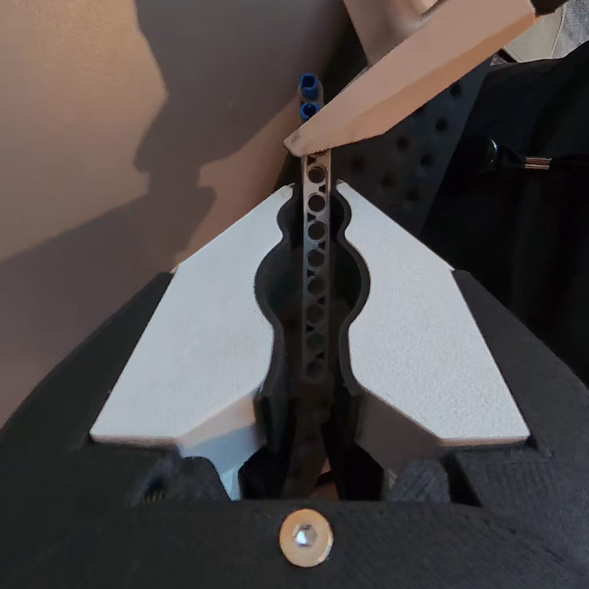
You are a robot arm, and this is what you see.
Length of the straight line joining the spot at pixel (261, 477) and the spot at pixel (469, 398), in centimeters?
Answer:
20.3 cm
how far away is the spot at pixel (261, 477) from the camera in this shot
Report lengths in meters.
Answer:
0.254 m
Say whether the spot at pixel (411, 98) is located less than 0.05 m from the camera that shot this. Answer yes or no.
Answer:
No
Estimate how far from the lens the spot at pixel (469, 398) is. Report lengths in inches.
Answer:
2.8 in
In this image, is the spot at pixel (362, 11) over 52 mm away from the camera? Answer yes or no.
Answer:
Yes
